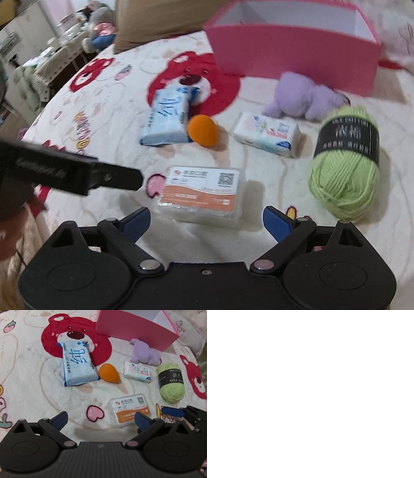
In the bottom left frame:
Q1. Give me the depth of the purple plush toy at <145, 352>.
A. 28.9 cm
B. 197.1 cm
C. 54.8 cm
D. 104.0 cm
A1. A.

Q2. whats closer to the camera the blue wet-wipe pack at <78, 364> or the open pink box at <128, 326>
A. the open pink box
B. the blue wet-wipe pack
A2. B.

Q3. Tell me how far into the scene the small tissue pack at <137, 372> sits, measured from the camera.
A. 19.2 cm
B. 38.1 cm
C. 27.1 cm
A3. C.

